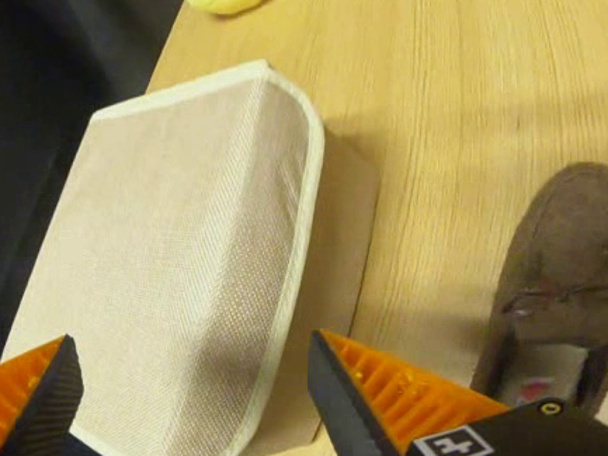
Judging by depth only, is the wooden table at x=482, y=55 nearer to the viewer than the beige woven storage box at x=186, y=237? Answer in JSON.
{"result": false}
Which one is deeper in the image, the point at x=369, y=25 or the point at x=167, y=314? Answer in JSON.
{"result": "point at x=369, y=25"}
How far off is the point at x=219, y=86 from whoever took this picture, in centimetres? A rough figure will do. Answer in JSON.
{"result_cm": 26}
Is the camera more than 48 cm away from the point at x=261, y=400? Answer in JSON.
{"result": false}
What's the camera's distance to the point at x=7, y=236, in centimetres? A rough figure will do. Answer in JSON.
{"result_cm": 78}
